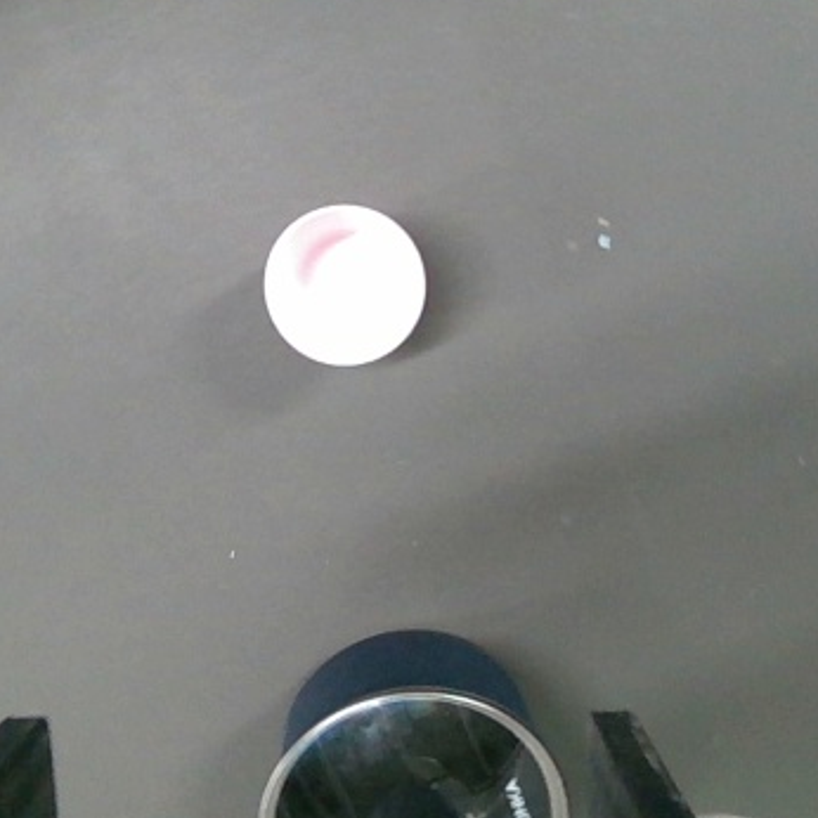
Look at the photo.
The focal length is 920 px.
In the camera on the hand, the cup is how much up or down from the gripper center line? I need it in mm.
110mm up

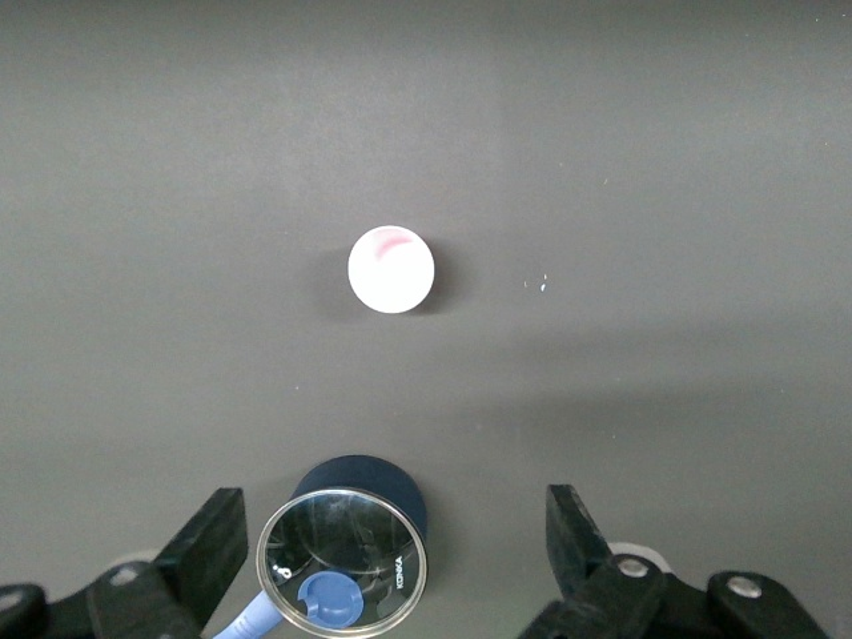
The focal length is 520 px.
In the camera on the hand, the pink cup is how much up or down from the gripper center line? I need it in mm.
85mm up

